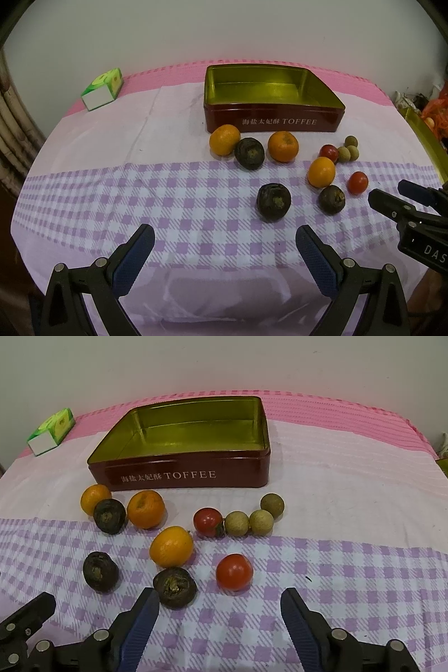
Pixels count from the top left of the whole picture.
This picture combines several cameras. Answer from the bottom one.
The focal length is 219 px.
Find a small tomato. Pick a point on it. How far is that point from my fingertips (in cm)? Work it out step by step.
Where the fingertips would meet: pixel (221, 594), depth ≈ 12.9 cm
Small tomato: pixel (208, 521), depth ≈ 20.0 cm
Ahead = object depth - fingertip depth = 20.0 - 12.9 = 7.1 cm
Right of the fingertips ≈ -1.1 cm
Down from the fingertips ≈ -4.7 cm
Distance = √(ahead² + right² + down²) = √(7.1² + (-1.1)² + (-4.7)²) = 8.6 cm
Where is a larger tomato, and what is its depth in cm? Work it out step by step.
Position in the image: (234, 572)
Opposite edges: (215, 572), (253, 572)
Size in pixels = 253 - 215 = 38 px
Real size ≈ 3.0 cm
Distance = focal length · real size / size in pixels = 219 · 3.0 / 38 = 17.3 cm
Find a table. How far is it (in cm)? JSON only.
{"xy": [362, 464], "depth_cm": 26.4}
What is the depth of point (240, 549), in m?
0.20
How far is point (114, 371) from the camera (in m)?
0.40
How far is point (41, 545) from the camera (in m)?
0.23
